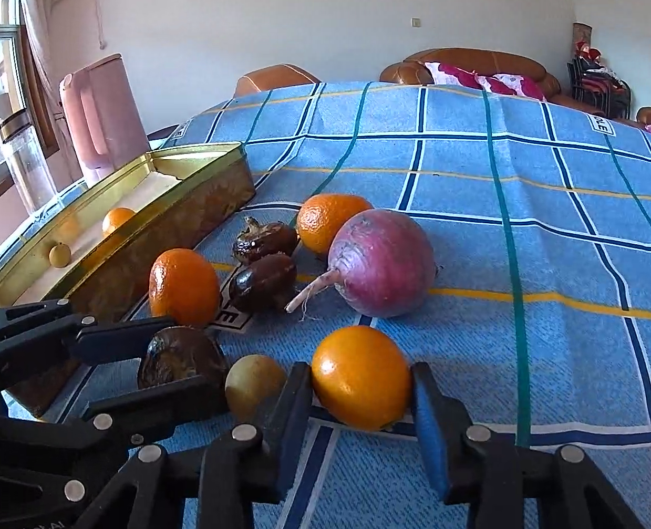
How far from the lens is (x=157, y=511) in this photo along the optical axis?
48mm

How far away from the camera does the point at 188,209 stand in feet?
0.767

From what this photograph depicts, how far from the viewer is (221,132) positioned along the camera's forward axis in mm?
443

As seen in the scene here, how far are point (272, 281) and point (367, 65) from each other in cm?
278.3

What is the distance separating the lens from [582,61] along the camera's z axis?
2158 mm

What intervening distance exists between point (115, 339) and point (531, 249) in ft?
0.781

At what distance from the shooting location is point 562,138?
27.0 centimetres

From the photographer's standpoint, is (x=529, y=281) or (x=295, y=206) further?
(x=295, y=206)

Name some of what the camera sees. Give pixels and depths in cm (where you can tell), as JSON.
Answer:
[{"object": "pink jug", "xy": [102, 116]}, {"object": "smooth orange", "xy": [361, 377], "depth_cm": 9.9}, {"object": "blue checked cloth", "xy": [591, 252], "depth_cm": 16.7}, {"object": "small yellow-green fruit", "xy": [255, 386], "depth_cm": 11.5}, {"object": "small yellow fruit", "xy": [60, 255]}]

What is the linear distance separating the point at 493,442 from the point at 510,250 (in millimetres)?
148

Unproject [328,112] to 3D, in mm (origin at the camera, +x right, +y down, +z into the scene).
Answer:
(0, -198, 388)

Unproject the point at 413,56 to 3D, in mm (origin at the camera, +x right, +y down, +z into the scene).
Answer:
(698, -1809, 2291)

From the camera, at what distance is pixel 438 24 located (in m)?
2.190

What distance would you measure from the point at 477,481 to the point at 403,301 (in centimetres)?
8.7

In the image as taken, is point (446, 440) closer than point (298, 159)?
Yes

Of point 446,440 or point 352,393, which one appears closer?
point 446,440

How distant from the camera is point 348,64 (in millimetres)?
2295

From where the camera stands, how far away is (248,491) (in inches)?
2.43
